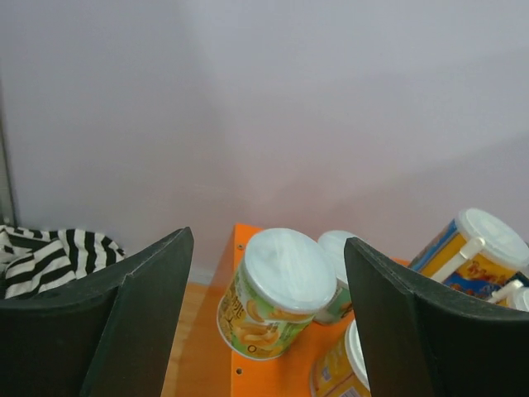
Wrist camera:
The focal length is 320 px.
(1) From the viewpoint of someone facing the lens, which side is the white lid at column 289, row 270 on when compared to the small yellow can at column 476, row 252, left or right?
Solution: right
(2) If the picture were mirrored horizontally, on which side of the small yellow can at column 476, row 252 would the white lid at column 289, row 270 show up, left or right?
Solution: right
